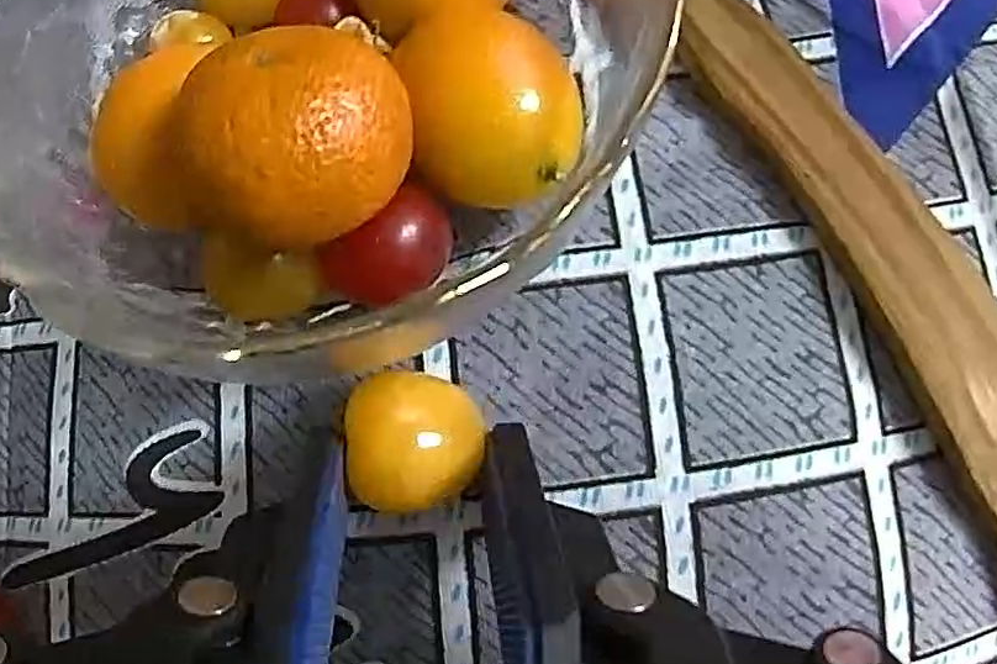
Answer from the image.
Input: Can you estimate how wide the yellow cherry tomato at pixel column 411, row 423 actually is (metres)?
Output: Around 0.022 m across.
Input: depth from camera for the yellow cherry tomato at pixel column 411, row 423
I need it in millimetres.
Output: 114 mm or so.
